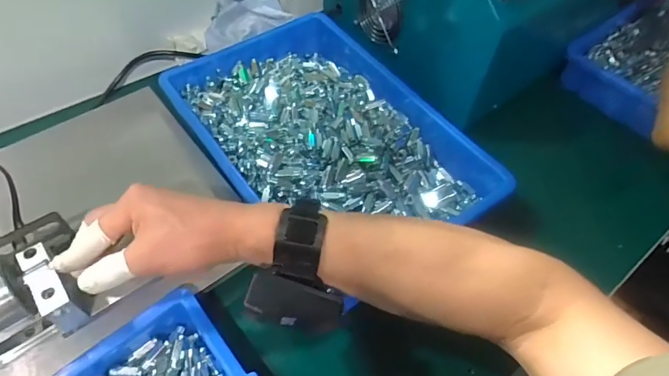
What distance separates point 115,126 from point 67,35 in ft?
0.503

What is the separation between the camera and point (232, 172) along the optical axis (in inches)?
17.75

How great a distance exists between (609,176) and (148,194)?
621 mm

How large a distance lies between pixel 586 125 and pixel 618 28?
6.24 inches

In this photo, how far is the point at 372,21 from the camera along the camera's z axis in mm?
577

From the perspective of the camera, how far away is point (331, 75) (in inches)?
22.99

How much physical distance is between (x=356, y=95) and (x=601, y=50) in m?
0.369

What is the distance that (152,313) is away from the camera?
0.384 m

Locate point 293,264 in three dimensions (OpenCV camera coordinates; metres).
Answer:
(-0.031, 0.057, 0.326)

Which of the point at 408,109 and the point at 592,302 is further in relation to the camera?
the point at 408,109

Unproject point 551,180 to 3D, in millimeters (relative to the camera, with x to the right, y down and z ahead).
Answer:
(365, -13, 730)

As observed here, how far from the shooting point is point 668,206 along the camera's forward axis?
561mm

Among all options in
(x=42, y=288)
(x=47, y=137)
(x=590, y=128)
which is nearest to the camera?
(x=42, y=288)

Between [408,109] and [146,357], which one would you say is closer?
[146,357]

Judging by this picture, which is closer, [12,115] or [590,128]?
[12,115]

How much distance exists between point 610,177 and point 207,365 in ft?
1.961

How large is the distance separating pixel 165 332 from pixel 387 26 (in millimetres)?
439

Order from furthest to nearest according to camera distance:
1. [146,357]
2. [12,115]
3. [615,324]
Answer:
[12,115] > [146,357] > [615,324]

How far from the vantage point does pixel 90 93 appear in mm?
590

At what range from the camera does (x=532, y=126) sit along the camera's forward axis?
72.3cm

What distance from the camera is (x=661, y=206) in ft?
1.882

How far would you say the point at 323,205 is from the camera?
477 millimetres

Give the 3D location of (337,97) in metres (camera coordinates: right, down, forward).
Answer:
(0.003, -0.116, 0.559)
